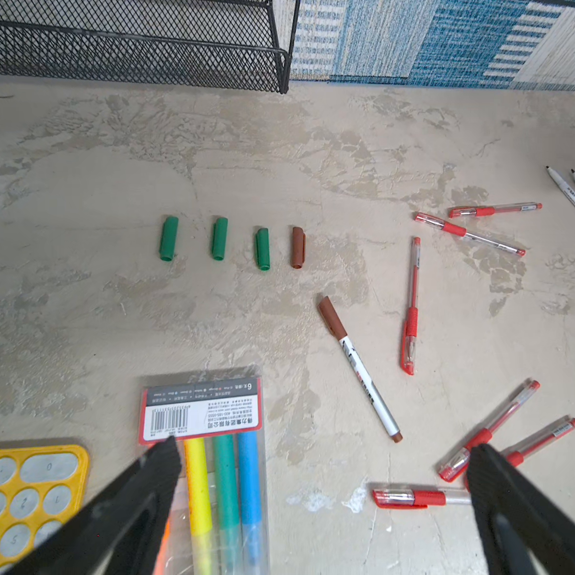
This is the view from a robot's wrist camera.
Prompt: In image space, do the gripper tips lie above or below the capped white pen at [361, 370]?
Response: Below.

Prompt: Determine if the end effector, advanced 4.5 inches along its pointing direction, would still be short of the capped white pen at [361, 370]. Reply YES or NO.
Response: YES.

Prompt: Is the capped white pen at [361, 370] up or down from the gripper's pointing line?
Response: Down.

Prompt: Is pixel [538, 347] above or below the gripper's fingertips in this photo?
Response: Above.

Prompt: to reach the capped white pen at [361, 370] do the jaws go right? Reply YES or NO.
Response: YES.

